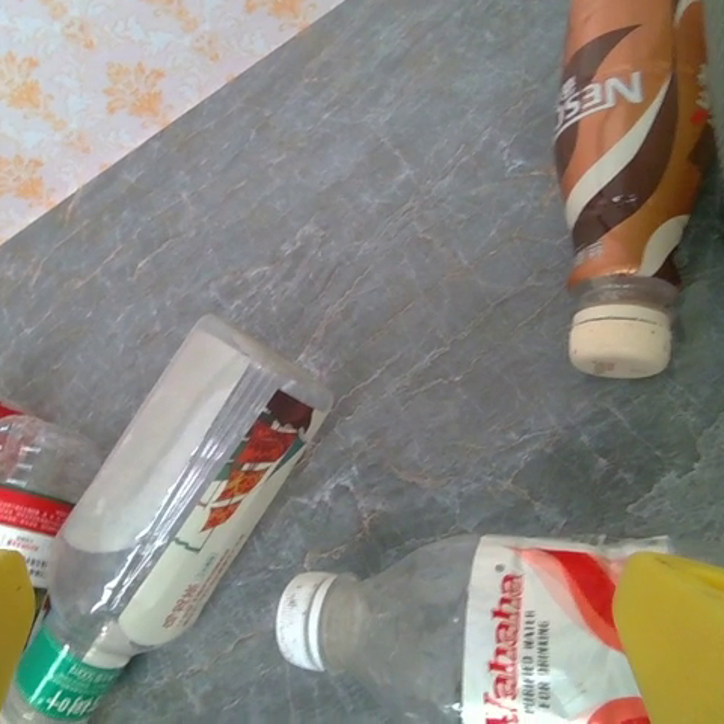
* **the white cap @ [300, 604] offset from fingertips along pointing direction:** 72mm.
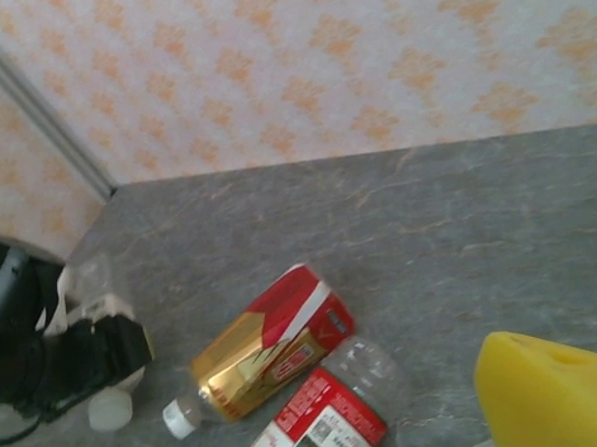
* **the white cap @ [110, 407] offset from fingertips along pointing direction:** 261mm.
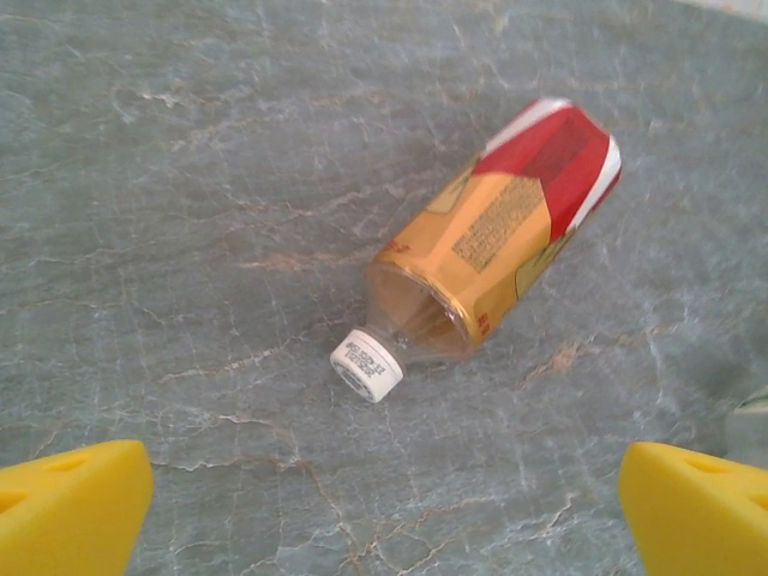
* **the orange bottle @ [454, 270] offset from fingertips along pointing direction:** 114mm.
